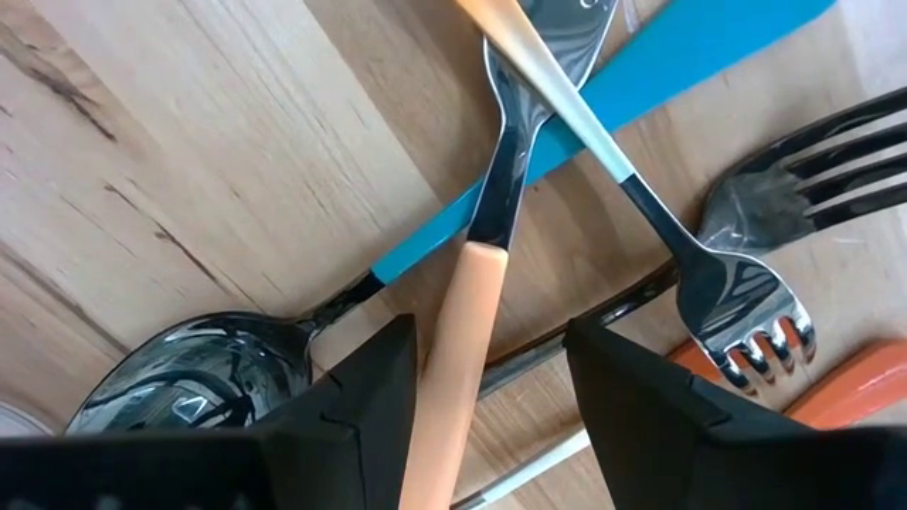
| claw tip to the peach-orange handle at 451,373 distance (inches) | 0.7 |
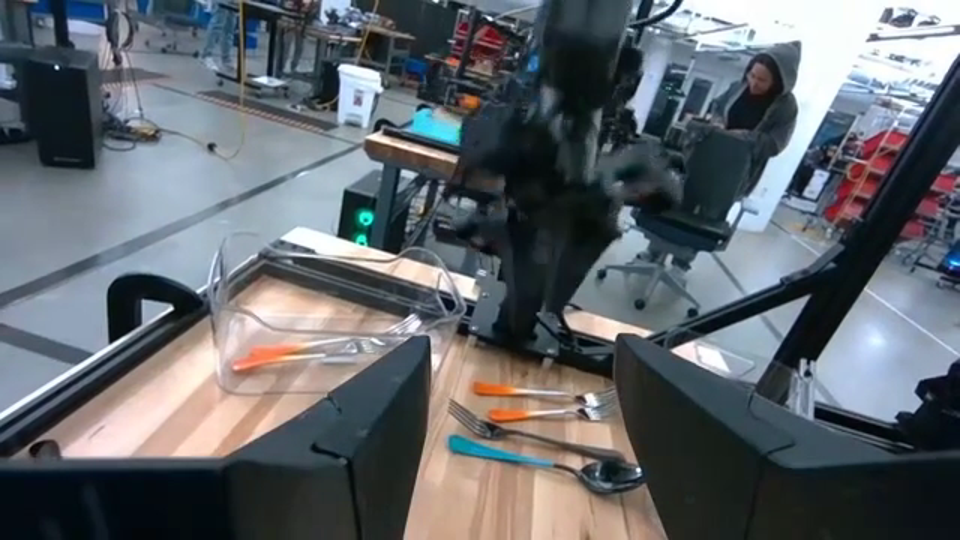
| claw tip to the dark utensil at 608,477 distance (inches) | 17.4 |
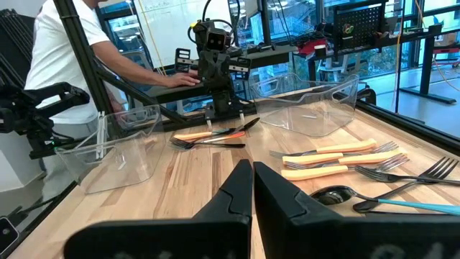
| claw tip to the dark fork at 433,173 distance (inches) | 14.8 |
